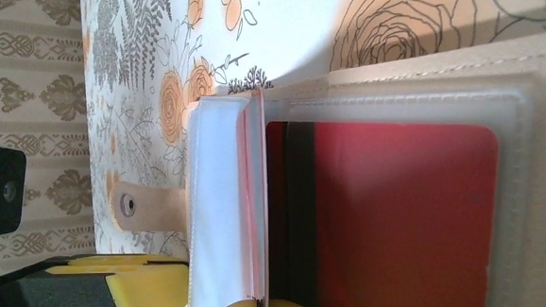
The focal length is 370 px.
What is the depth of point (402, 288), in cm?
7.3
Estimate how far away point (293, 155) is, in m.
0.10
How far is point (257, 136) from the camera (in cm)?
10.5
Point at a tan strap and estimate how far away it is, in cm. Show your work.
Pixel: (146, 209)
Edges: (148, 186), (148, 231)
Size in pixels = 231 - 186 = 45 px
Actual size ≈ 2.0 cm
Distance = focal length × actual size / size in pixels = 370 × 2.0 / 45 = 16.4 cm
